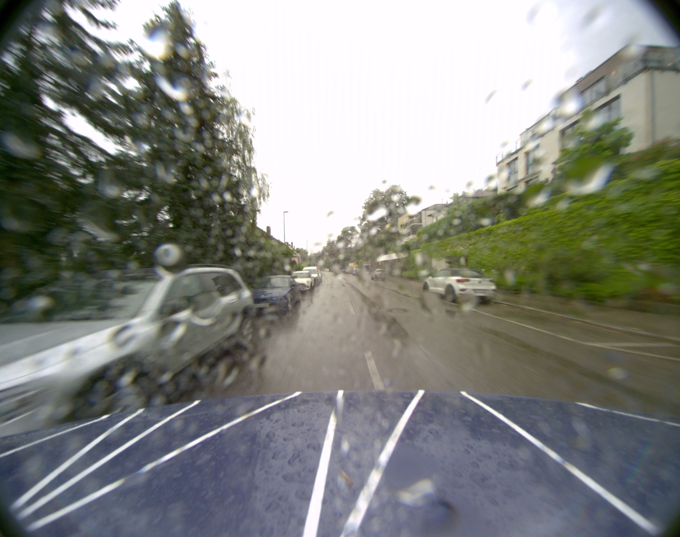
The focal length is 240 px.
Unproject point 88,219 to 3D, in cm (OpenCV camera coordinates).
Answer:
(-693, -141, 654)

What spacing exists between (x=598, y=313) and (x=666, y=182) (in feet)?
15.4

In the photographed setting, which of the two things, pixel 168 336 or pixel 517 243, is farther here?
pixel 517 243

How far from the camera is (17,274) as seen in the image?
204 inches

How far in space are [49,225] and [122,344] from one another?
707 centimetres

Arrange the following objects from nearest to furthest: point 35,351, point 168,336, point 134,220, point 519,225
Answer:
point 35,351 < point 168,336 < point 134,220 < point 519,225

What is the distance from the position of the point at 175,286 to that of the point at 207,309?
0.57 meters

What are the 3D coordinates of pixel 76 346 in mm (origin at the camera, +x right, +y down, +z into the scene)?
(-2294, 656, 2073)

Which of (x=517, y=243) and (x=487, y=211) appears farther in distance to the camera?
(x=487, y=211)

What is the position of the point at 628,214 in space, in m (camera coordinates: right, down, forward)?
(10.32, -2.03, 8.57)

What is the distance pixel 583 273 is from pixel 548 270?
114cm

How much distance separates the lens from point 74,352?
6.65ft

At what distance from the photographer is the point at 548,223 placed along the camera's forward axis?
11.9 meters

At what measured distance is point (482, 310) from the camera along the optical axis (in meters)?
9.40

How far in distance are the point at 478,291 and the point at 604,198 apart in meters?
6.22

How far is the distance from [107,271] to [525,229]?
18.1m

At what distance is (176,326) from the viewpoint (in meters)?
2.89

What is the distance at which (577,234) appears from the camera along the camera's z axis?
418 inches

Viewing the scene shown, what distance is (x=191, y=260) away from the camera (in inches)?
420

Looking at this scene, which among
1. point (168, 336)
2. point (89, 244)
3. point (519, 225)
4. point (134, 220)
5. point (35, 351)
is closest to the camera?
point (35, 351)

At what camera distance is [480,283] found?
9663mm

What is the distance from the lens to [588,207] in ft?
33.1

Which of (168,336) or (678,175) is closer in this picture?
(168,336)
